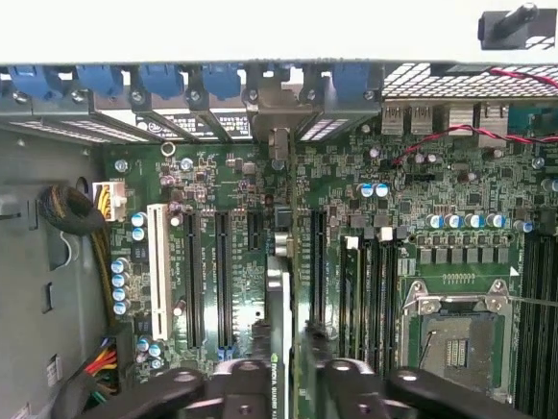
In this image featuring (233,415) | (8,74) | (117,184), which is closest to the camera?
(233,415)

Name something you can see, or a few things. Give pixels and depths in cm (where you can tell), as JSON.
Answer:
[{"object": "gpu", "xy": [279, 370]}, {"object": "motherboard", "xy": [424, 177], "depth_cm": 24.0}]

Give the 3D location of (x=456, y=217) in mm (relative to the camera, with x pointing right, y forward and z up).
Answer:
(113, 243, -5)

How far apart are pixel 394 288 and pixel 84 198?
0.198 metres

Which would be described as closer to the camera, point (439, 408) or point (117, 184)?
point (439, 408)

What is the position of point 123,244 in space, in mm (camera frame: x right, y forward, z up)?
(-101, 243, -23)

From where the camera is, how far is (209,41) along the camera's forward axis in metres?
0.091

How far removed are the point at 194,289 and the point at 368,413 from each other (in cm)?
18.1

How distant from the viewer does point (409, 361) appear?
256mm

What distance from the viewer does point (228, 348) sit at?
250 millimetres

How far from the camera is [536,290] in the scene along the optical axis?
0.256 meters

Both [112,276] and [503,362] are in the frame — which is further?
[503,362]

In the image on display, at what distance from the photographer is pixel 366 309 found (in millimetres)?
252

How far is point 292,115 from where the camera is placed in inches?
5.60

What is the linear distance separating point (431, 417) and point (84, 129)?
0.569ft

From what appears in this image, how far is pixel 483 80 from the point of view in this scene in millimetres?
173

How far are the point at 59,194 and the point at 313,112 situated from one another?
0.132 meters

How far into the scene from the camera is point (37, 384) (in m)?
0.175
